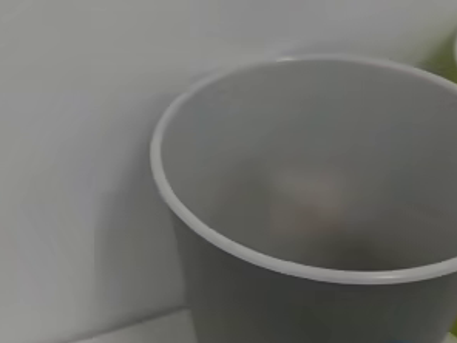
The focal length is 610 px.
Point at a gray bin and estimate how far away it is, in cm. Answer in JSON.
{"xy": [303, 227], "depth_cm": 50.8}
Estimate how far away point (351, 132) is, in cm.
44.5
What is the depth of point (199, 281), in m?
0.345
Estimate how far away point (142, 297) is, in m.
0.535
